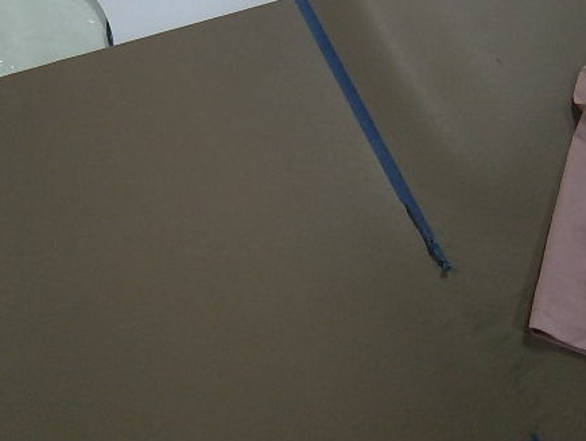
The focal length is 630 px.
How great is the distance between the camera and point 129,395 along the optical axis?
37.2 centimetres

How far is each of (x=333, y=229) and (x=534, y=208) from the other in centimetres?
14.1

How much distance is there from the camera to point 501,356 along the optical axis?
39.4 cm

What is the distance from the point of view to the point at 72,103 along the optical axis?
45.3cm

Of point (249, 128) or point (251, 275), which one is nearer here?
point (251, 275)

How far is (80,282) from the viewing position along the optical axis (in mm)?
399

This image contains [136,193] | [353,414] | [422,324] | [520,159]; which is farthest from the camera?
[520,159]

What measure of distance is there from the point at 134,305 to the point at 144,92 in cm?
16.3

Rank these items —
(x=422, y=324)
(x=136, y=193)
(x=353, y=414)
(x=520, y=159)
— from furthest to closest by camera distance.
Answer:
(x=520, y=159) > (x=136, y=193) > (x=422, y=324) > (x=353, y=414)

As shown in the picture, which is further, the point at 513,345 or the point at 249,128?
the point at 249,128

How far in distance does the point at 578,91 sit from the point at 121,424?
40.0cm

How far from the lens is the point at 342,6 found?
504 millimetres

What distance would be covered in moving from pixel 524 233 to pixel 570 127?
0.10 m

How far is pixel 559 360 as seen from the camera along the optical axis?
0.40 metres

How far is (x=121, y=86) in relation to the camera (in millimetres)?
461

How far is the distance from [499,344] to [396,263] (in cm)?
7.9

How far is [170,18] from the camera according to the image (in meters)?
0.61

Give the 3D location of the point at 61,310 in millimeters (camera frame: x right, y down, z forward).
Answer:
(-145, 56, 391)

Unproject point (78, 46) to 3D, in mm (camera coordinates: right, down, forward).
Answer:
(-208, -169, 596)

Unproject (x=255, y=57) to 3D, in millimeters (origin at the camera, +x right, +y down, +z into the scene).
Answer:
(-29, -126, 478)

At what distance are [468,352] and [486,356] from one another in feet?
0.04

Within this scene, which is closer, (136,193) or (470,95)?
(136,193)

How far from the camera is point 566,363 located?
0.40 metres
